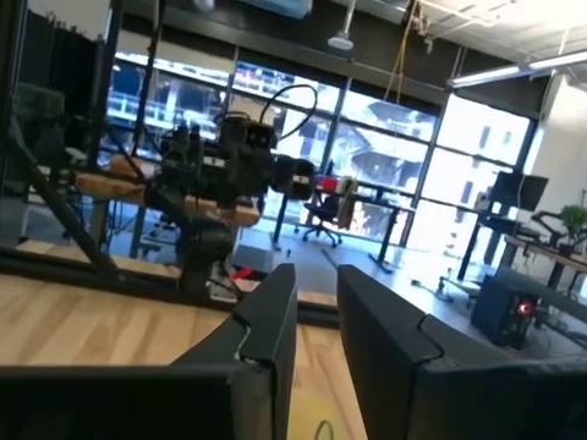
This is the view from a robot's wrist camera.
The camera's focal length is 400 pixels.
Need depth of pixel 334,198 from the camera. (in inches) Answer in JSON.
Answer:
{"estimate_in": 170}
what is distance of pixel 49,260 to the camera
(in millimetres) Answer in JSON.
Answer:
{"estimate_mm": 717}
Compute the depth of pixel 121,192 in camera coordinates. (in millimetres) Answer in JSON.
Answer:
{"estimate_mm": 1595}
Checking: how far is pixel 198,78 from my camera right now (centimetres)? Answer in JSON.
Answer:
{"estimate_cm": 441}
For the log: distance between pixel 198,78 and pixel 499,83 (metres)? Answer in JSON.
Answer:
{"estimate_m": 3.57}
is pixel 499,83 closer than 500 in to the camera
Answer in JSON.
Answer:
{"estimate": true}
